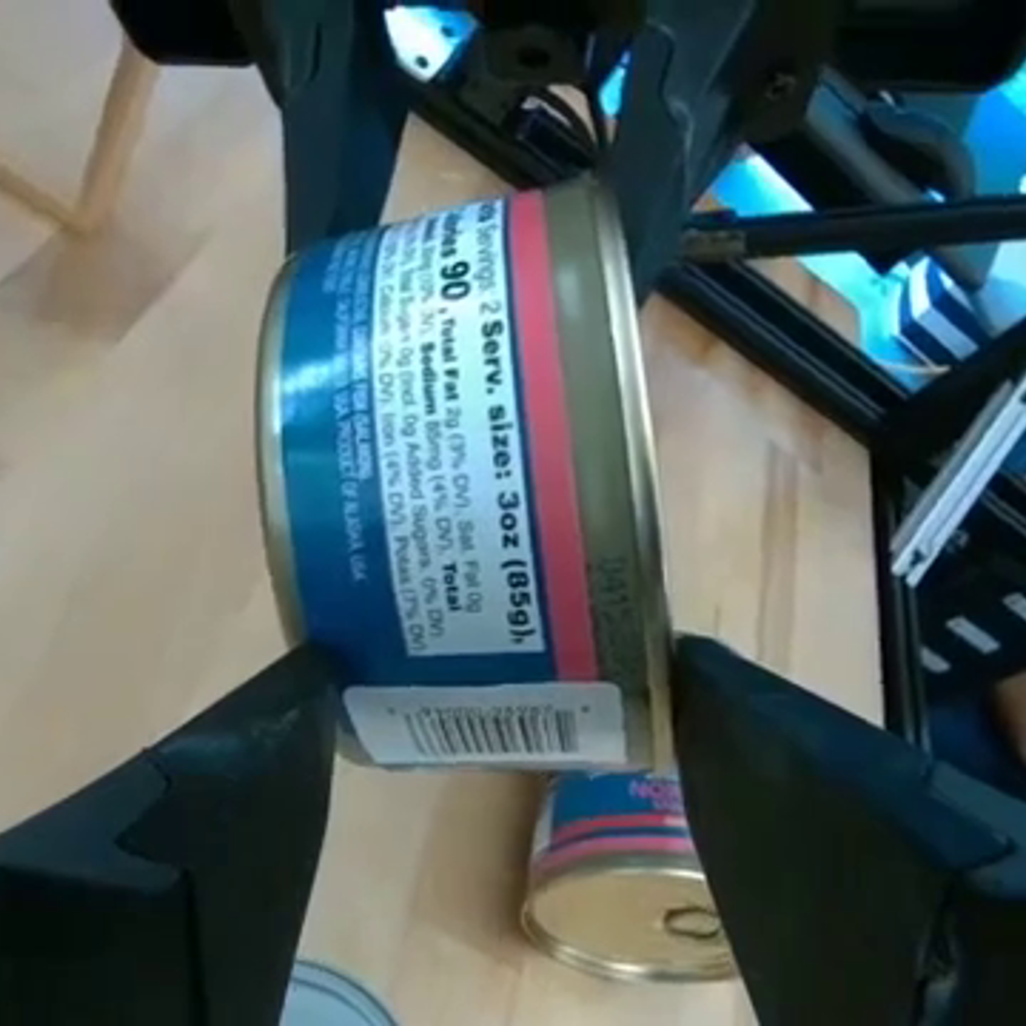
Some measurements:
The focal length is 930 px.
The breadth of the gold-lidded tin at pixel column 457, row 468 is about 4.5 cm.
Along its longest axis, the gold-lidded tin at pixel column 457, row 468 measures 6.9 cm.
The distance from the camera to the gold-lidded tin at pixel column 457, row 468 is 10.2 cm.
